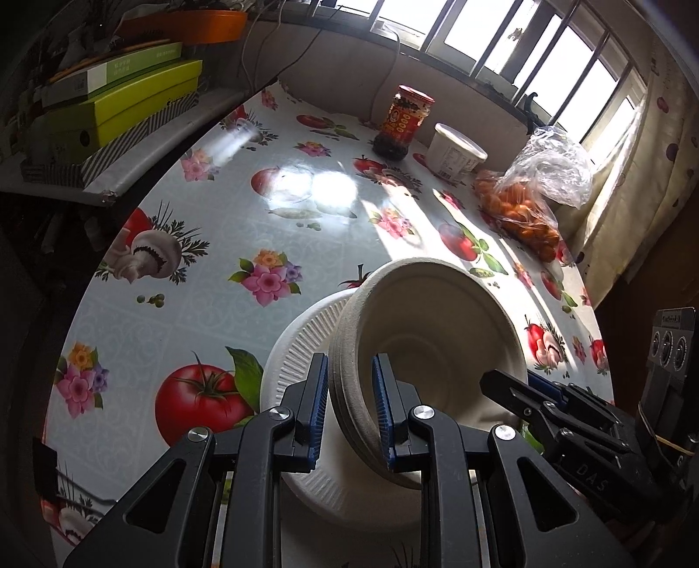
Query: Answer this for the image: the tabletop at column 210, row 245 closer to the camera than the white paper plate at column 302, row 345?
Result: Nope.
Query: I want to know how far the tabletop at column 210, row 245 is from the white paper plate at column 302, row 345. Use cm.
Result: 13.0 centimeters.
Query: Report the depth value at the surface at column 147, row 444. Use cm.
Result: 11.5 centimeters.
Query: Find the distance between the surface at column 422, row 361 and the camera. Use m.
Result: 0.179 meters.
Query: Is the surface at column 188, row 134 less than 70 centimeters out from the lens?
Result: Yep.
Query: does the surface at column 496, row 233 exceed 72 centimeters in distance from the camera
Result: Nope.
